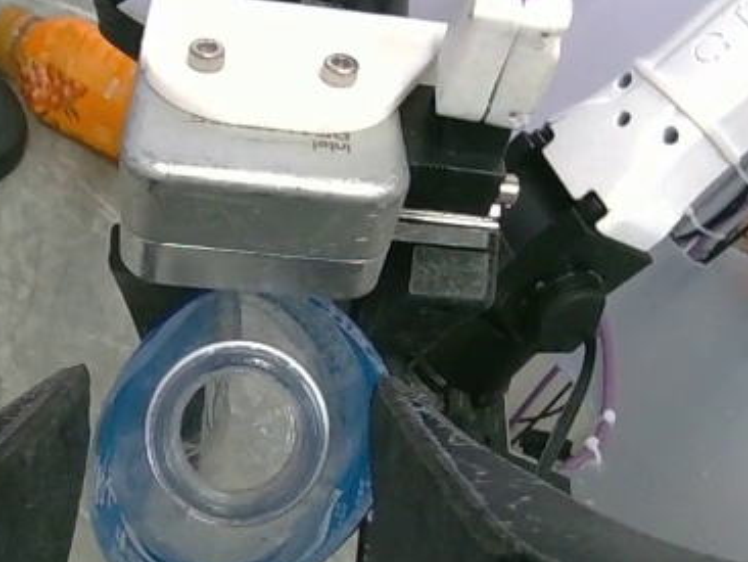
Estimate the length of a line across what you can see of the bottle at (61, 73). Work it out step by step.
Real span ~ 6.7 cm
Opposite edges: (39, 118), (89, 20)
Span in the image = sqrt((89 - 39)**2 + (118 - 20)**2) = 110 px
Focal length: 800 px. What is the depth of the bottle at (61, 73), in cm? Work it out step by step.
Depth = focal length * real span / span in the image = 800 * 6.7 / 110 = 48.7 cm
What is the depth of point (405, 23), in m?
0.128
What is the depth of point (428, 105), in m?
0.119
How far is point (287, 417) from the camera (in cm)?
14.0
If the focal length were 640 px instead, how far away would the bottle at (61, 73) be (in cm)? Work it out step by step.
Depth = focal length * real span / span in the image = 640 * 6.7 / 110 = 39.0 cm
